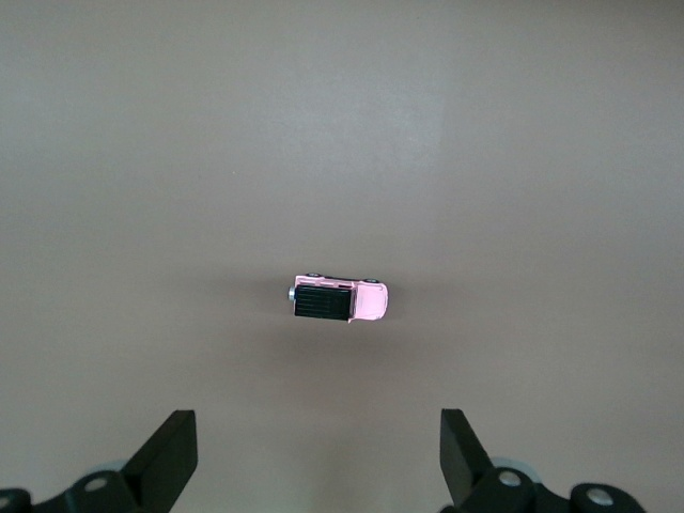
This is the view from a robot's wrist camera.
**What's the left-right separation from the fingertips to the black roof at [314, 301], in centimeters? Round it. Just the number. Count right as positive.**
-3

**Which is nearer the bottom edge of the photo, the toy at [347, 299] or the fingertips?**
The fingertips.

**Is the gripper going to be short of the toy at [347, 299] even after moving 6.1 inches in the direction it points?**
Yes.

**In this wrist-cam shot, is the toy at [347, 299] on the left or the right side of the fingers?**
right

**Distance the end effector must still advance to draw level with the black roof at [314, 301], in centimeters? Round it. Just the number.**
36

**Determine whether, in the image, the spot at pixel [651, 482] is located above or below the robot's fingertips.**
Below.

